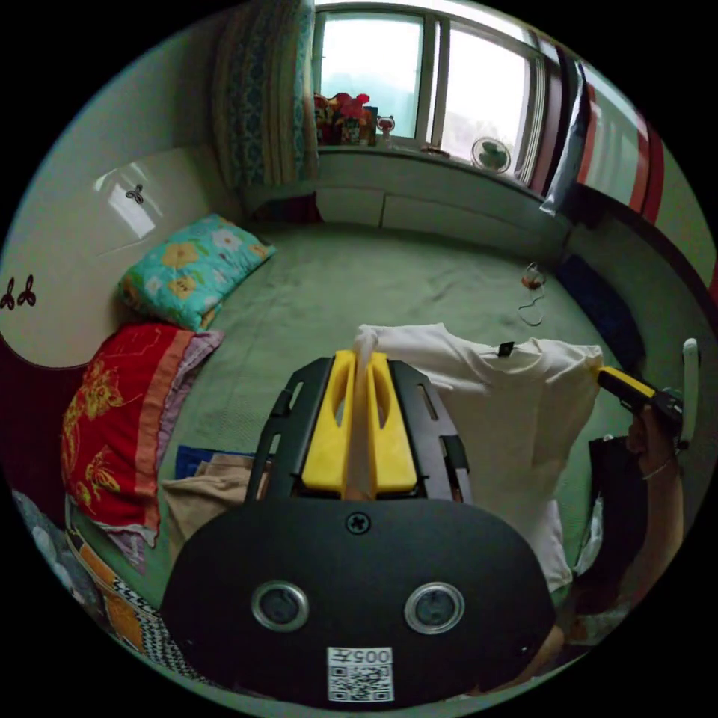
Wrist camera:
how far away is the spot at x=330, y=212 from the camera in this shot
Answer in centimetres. Looks like 108.8 cm.
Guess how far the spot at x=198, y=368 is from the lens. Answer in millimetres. I'd say 470 mm.
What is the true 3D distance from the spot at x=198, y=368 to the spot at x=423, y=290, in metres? 0.777 m or so.
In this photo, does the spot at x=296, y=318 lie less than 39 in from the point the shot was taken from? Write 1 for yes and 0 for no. 1
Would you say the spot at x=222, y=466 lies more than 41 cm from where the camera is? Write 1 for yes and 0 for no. 0
